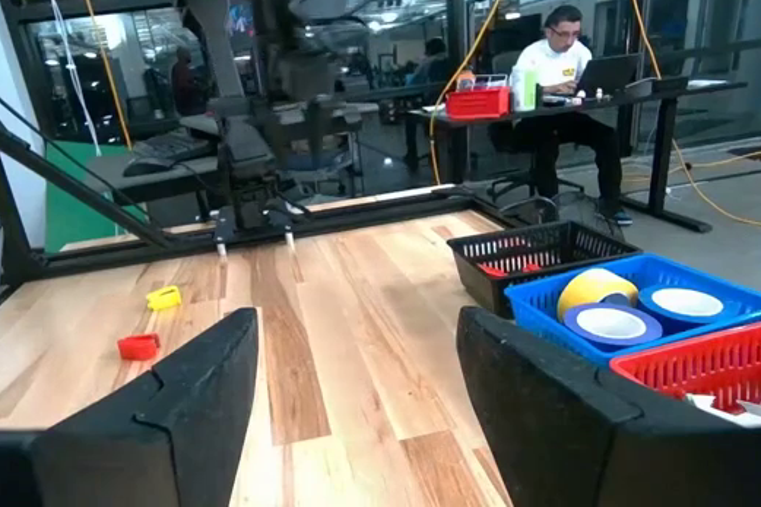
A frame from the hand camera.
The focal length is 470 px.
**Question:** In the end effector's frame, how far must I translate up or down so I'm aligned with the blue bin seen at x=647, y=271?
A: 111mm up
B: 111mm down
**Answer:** B

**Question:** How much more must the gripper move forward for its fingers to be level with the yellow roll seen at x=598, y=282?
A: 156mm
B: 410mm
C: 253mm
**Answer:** C

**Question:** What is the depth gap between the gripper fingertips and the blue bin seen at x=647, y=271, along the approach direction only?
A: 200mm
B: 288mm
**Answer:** B

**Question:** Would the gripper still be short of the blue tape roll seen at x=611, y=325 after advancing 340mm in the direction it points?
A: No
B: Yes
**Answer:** A

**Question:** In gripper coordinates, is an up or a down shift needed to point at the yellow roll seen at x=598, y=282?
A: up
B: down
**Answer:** B

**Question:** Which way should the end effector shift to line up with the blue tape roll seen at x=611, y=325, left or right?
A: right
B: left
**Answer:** A

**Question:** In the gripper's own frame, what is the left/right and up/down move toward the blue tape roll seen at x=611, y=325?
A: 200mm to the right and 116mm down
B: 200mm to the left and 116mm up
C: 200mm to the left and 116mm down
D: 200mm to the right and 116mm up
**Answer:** A

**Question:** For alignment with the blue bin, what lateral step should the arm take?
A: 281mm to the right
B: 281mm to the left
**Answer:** A

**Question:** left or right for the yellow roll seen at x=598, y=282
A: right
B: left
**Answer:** A

